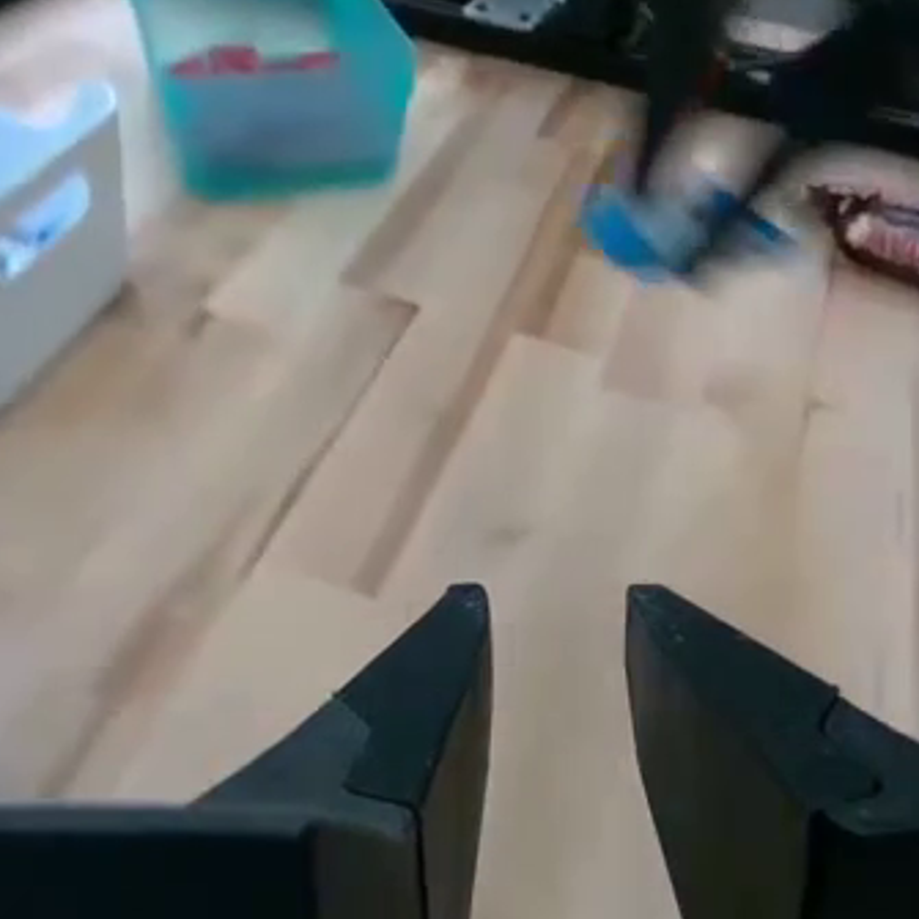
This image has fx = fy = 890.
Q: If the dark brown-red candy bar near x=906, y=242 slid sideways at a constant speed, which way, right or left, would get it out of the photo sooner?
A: Right
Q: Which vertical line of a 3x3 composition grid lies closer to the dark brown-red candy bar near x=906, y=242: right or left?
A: Right
